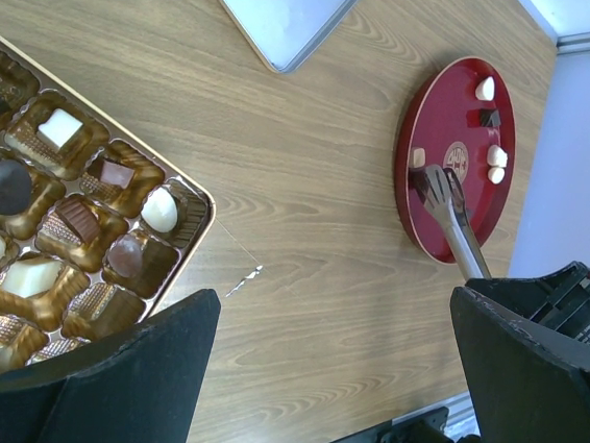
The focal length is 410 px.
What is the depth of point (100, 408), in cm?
7.5
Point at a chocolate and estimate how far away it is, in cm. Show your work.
Position in the image: (75, 214)
Edges: (63, 202), (96, 236)
Size in pixels = √((96 − 63)² + (236 − 202)²) = 47 px
Real size ≈ 3.0 cm
Distance = focal length × real size / size in pixels = 410 × 3.0 / 47 = 26.2 cm
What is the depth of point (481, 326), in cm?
11.8
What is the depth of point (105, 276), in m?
0.29
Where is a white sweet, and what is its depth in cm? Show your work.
Position in the image: (158, 212)
Edges: (148, 198), (175, 225)
Size in pixels = √((175 − 148)² + (225 − 198)²) = 38 px
Real size ≈ 2.8 cm
Distance = focal length × real size / size in pixels = 410 × 2.8 / 38 = 30.2 cm
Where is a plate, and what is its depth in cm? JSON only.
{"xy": [441, 122], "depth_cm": 57.6}
